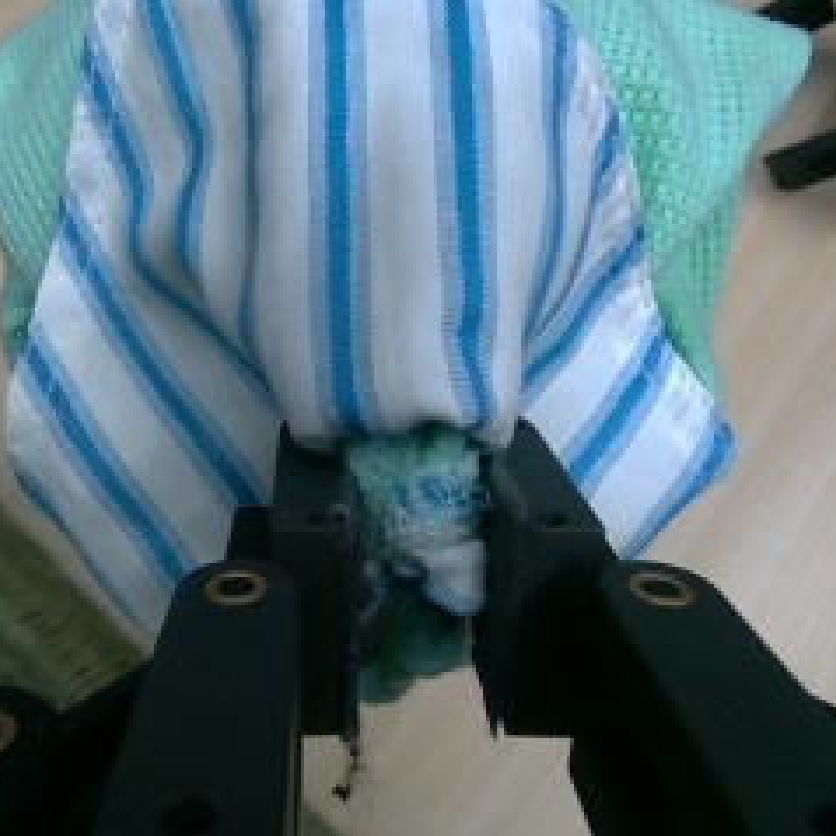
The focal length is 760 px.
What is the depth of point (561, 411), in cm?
10.2
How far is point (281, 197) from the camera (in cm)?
8.0
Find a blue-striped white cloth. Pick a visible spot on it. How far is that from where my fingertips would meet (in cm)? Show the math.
Where the fingertips would meet: at (400, 470), depth: about 11.4 cm
Blue-striped white cloth: at (348, 264), depth: about 8.1 cm
Ahead = object depth - fingertip depth = 8.1 - 11.4 = -3.3 cm
Right of the fingertips: about -0.8 cm
Down from the fingertips: about -2.4 cm
Total distance = sqrt(ahead^2 + right^2 + down^2) = sqrt((-3.3)^2 + (-0.8)^2 + (-2.4)^2) = 4.2 cm
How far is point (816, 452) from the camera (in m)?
0.309
